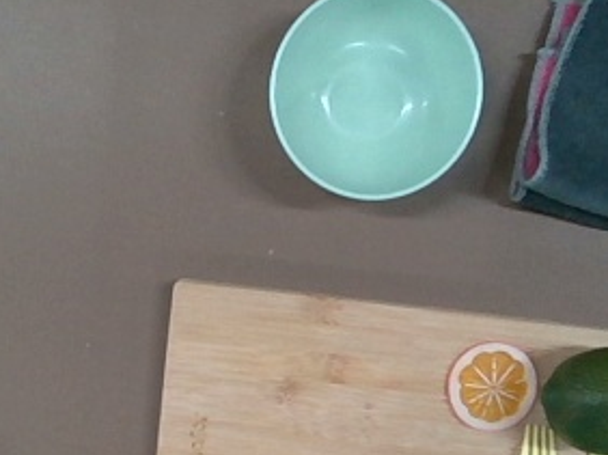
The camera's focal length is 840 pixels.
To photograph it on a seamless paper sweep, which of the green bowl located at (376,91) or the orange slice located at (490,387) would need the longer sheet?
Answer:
the green bowl
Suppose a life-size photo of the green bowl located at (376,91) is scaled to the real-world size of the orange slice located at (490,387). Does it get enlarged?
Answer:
no
